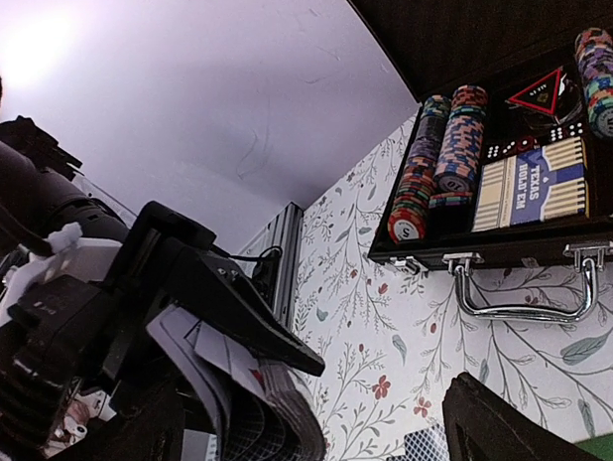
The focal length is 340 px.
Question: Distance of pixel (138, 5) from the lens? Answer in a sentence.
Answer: It's 16.2 in away.

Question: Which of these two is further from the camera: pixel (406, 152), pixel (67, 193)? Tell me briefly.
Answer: Farther: pixel (406, 152)

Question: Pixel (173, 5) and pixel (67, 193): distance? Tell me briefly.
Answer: approx 16.5 in

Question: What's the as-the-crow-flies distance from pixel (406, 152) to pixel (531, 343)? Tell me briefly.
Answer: 9.0 in

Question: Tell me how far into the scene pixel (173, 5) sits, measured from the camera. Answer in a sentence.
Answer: I'd estimate 16.3 in.

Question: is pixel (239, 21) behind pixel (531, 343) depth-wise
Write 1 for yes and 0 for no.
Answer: 1

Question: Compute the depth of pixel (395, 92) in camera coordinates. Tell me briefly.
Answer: Approximately 19.4 in.

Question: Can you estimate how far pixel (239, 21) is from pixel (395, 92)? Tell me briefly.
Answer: About 10.5 in, straight-line.

